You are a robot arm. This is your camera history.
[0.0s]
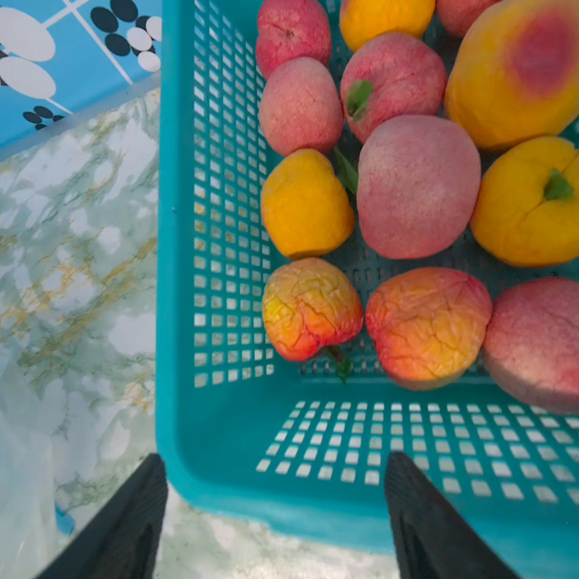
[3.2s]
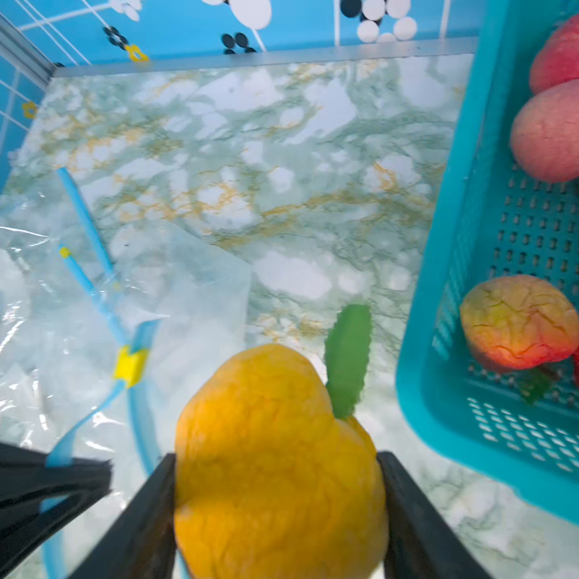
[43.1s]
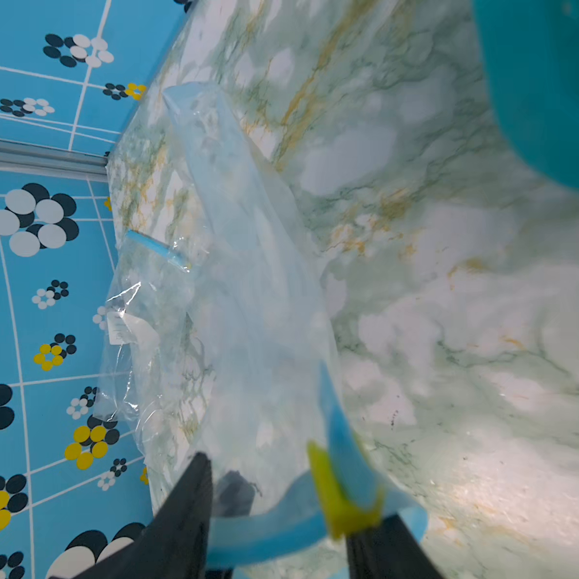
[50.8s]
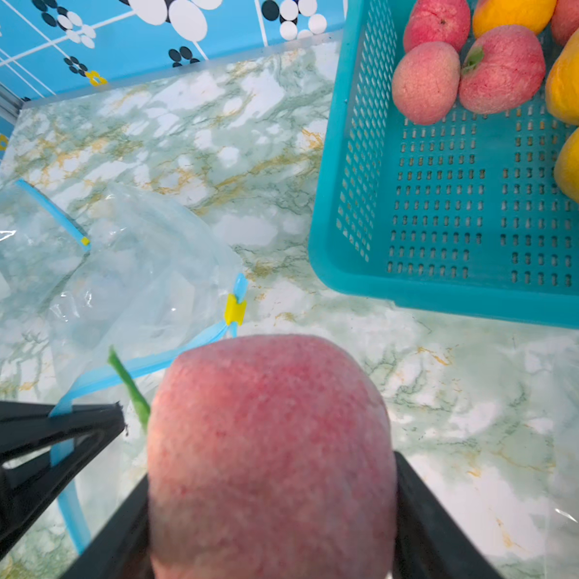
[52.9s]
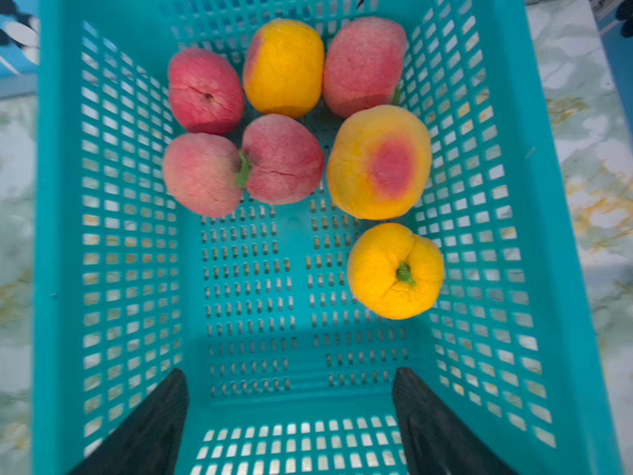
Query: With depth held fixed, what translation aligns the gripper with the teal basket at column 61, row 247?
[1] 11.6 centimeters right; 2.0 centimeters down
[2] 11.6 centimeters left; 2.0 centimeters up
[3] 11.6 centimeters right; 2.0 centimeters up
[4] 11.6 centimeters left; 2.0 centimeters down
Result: [2] 11.6 centimeters left; 2.0 centimeters up
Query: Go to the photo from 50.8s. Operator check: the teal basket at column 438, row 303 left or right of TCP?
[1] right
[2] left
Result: [1] right
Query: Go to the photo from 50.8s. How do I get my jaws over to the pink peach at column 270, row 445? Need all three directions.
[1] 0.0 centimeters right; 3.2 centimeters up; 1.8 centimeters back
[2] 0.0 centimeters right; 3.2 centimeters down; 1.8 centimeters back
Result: [1] 0.0 centimeters right; 3.2 centimeters up; 1.8 centimeters back
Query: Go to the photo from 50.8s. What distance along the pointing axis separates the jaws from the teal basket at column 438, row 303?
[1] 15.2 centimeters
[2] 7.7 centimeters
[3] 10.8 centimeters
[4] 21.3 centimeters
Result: [3] 10.8 centimeters
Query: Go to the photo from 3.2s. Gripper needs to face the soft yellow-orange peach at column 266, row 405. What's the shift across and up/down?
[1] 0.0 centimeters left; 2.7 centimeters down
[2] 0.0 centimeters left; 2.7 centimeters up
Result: [2] 0.0 centimeters left; 2.7 centimeters up
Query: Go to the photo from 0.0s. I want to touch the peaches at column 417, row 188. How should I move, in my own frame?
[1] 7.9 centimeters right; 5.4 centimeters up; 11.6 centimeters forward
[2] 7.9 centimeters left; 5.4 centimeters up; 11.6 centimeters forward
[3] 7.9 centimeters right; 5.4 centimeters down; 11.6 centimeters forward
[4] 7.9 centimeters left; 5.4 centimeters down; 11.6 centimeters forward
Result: [1] 7.9 centimeters right; 5.4 centimeters up; 11.6 centimeters forward
